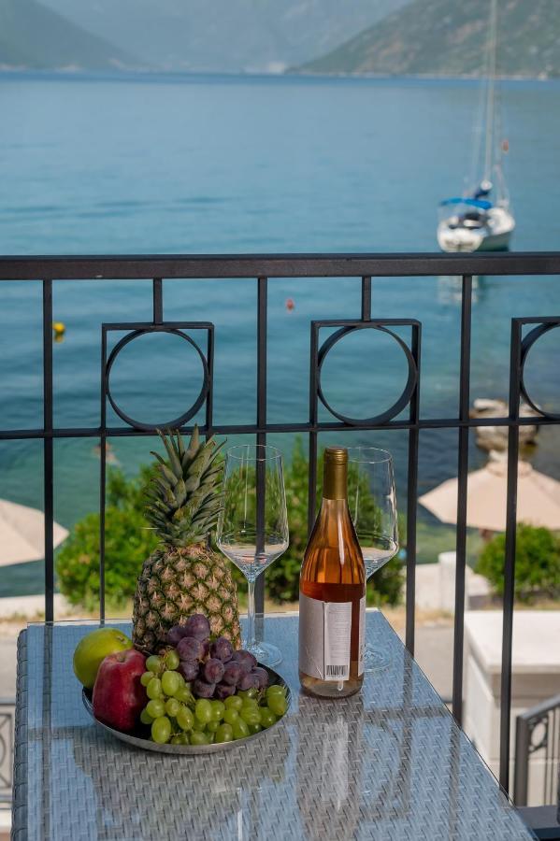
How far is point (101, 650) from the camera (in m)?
2.542
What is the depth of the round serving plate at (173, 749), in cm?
239.8
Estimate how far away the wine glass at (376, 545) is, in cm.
266.7
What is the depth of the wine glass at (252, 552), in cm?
263.0
